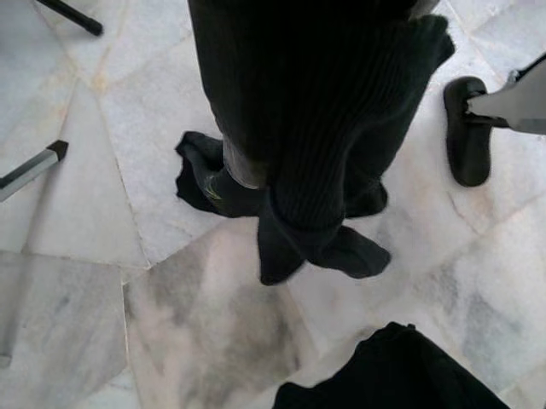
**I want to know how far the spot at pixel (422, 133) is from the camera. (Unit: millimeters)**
Roughly 579 millimeters

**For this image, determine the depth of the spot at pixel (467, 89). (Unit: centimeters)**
Roughly 54.1 centimeters

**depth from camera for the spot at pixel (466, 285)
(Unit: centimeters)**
Roughly 58.6 centimeters

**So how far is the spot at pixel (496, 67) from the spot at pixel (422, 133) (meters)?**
Roughly 0.166 meters

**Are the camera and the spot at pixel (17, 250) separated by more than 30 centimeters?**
Yep

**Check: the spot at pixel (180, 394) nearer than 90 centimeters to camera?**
Yep

